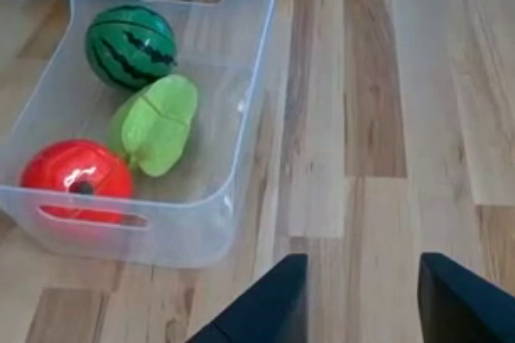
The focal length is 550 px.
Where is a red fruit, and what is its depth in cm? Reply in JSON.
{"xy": [75, 166], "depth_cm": 30.0}
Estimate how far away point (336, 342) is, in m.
0.308
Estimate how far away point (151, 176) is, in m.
0.362
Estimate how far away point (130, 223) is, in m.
0.309
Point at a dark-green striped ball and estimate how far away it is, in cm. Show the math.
Location: (130, 44)
Edge pixels: (92, 65), (169, 26)
Apparent span = sqrt((169 - 92)^2 + (65 - 26)^2) = 86 px
Physical span: about 5.8 cm
Depth = focal length * physical span / apparent span = 550 * 5.8 / 86 = 37.1 cm
